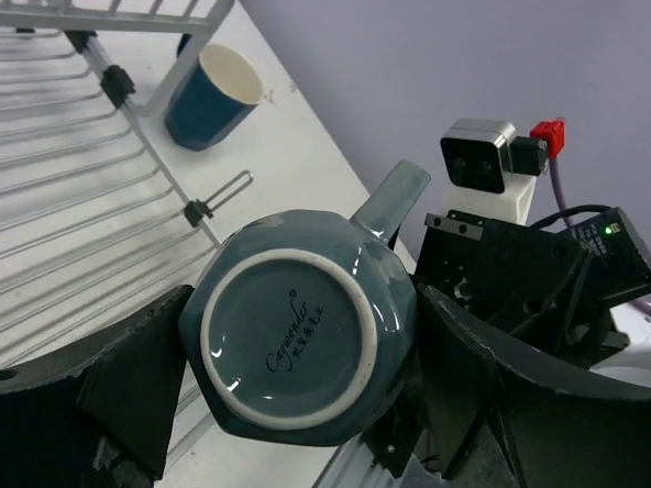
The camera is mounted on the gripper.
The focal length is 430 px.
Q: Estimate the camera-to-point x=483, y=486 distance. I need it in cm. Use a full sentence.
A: Seen from the camera, point x=483, y=486 lies at a depth of 8.8 cm.
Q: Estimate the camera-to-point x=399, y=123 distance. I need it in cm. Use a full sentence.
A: Seen from the camera, point x=399, y=123 lies at a depth of 75.9 cm.
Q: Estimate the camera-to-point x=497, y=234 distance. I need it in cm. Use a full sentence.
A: Seen from the camera, point x=497, y=234 lies at a depth of 25.5 cm.
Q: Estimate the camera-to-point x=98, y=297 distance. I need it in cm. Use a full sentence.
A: Seen from the camera, point x=98, y=297 lies at a depth of 38.2 cm.
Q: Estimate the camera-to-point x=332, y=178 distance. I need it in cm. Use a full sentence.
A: Seen from the camera, point x=332, y=178 lies at a depth of 72.4 cm.
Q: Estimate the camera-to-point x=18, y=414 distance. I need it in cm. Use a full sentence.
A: Seen from the camera, point x=18, y=414 lies at a depth of 6.8 cm.
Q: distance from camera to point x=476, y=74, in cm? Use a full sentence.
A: The estimated depth of point x=476, y=74 from the camera is 67.1 cm.
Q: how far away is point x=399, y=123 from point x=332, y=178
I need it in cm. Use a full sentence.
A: The distance separating point x=332, y=178 and point x=399, y=123 is roughly 16.2 cm.
